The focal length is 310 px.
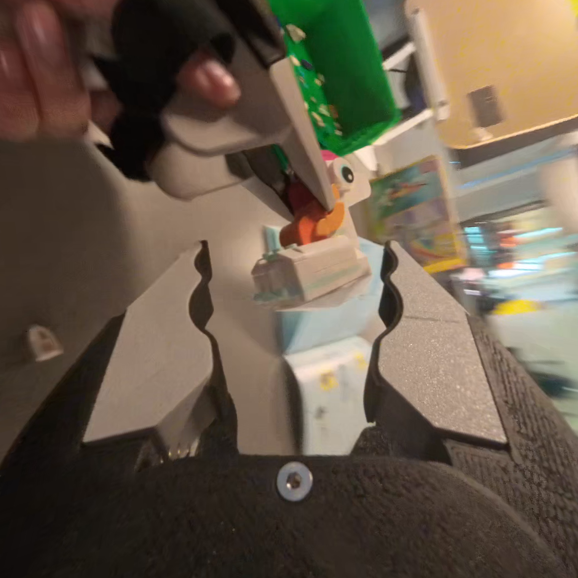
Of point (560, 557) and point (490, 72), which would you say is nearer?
point (560, 557)

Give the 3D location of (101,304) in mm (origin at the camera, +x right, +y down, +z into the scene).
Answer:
(-100, 8, 168)

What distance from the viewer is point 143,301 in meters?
0.098

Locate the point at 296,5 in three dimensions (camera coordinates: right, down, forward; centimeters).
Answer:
(1.1, -39.4, 39.9)

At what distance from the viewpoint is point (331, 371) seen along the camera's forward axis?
32.2cm

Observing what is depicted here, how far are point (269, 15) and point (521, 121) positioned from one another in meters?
0.558

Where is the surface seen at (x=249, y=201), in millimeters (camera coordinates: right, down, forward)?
(-38, -85, 289)

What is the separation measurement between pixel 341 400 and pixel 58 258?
0.905 ft

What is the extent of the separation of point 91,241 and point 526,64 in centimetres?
67.7

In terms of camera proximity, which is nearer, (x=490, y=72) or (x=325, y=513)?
(x=325, y=513)

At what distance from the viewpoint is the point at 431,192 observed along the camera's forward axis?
0.488 m

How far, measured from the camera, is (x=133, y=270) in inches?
7.29

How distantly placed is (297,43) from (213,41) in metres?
0.464

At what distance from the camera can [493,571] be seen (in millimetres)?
43

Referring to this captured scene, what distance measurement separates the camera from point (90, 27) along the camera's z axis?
9.7 centimetres

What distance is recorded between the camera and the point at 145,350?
0.081 m

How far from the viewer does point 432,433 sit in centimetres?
6.3

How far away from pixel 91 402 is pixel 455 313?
0.096m

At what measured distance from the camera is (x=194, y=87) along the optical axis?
4.12 inches

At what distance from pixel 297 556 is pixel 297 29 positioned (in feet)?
1.980
